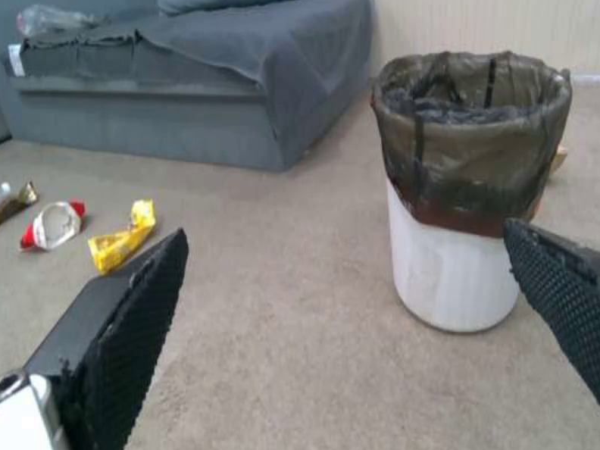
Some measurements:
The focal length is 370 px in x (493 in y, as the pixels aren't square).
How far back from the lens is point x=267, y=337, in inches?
24.6 inches

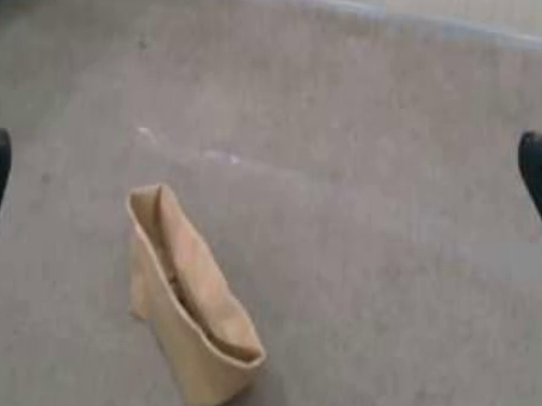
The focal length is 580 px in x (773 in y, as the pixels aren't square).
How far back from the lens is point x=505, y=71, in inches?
39.3 inches

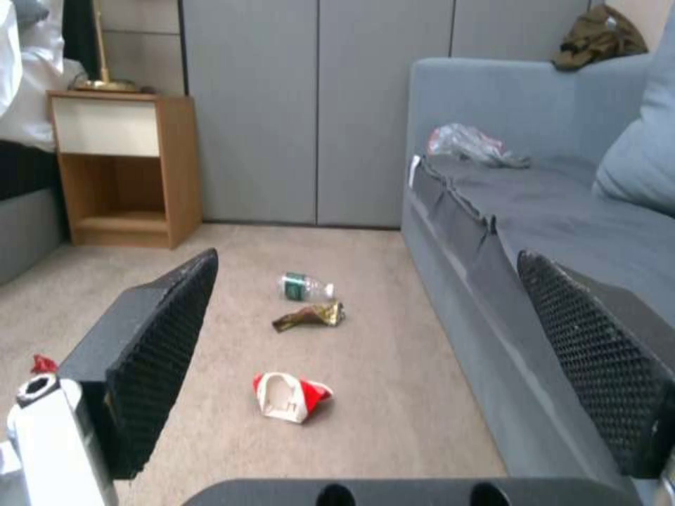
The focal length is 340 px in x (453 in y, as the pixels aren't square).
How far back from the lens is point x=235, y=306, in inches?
40.4 inches

